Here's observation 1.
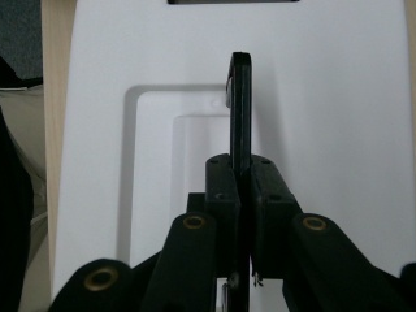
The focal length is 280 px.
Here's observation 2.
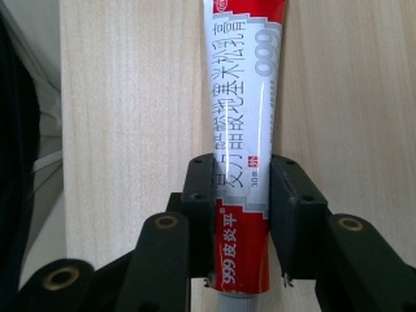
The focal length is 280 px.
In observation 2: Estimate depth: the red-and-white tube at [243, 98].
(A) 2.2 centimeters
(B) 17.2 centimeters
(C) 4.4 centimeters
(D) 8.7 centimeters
D
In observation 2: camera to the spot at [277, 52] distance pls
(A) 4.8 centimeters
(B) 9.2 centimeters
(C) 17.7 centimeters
B
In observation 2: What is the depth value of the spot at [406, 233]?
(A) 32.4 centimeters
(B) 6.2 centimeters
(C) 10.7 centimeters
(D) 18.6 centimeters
C
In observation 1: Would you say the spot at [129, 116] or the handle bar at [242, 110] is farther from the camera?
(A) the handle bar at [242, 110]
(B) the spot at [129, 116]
B
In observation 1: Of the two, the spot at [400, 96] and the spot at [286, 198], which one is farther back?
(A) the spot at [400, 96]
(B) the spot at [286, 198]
A
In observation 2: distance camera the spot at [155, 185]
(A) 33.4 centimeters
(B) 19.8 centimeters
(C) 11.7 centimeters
C
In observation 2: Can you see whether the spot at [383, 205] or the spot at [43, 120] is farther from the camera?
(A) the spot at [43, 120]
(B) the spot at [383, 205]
A
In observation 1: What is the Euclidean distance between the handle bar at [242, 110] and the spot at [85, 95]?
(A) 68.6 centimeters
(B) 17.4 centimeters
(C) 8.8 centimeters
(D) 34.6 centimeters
C
